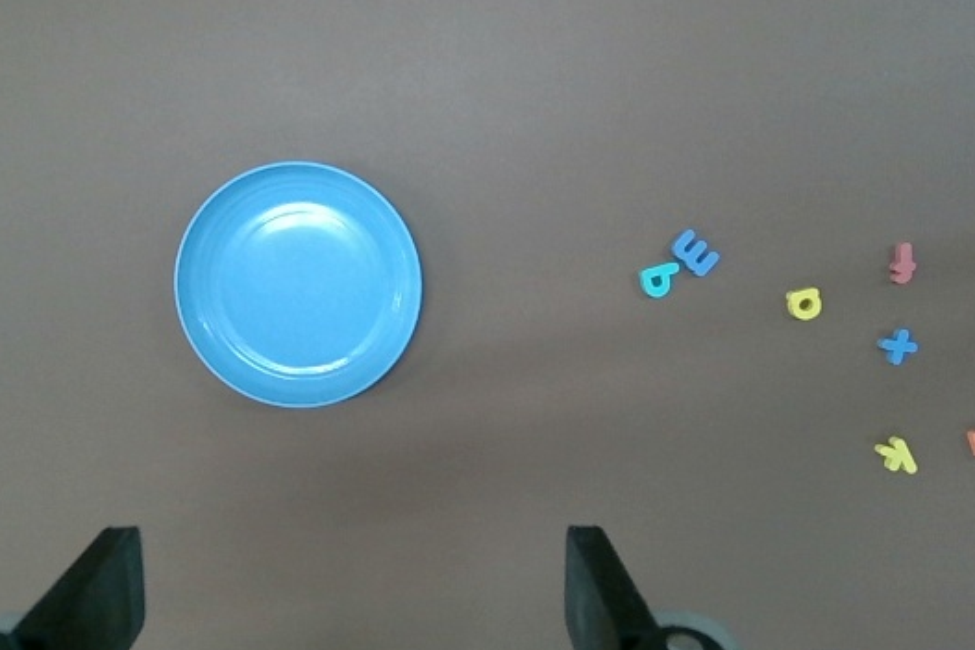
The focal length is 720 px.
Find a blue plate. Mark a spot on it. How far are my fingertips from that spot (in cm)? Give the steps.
Where the fingertips would meet: at (356, 542), depth ≈ 16.4 cm
Blue plate: at (298, 267), depth ≈ 59.0 cm
Forward = object depth - fingertip depth = 59.0 - 16.4 = 42.6 cm
Right of the fingertips ≈ -7.4 cm
Down from the fingertips ≈ -6.5 cm
Distance = √(forward² + right² + down²) = √(42.6² + (-7.4)² + (-6.5)²) = 43.7 cm
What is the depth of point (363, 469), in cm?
61.1
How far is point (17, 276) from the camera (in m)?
0.599
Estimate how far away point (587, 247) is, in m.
0.590
